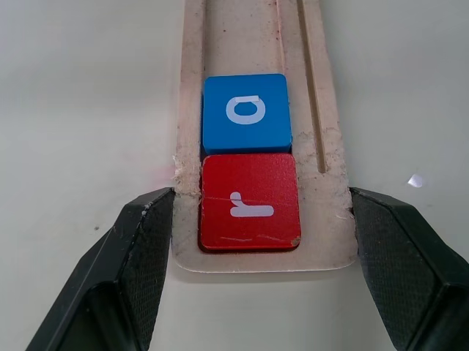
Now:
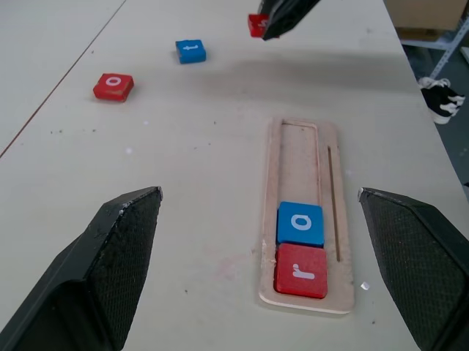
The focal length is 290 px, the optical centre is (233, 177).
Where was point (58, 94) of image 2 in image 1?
out of view
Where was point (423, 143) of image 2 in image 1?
out of view
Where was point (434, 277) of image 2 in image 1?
on the gripper
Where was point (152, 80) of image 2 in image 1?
out of view
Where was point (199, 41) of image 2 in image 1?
out of view
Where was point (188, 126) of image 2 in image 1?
out of view
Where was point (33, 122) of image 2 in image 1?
out of view
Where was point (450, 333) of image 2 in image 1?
on the gripper
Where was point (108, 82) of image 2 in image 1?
out of view
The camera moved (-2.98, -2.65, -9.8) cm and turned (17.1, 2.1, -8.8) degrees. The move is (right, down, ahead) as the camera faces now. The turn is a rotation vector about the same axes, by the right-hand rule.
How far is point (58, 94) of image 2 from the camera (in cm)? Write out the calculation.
Same point in image 1: out of view, so can't triangulate
Depth ≈ 27.5 cm
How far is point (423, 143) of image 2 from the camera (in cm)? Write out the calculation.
Same point in image 1: out of view, so can't triangulate
Depth ≈ 26.8 cm
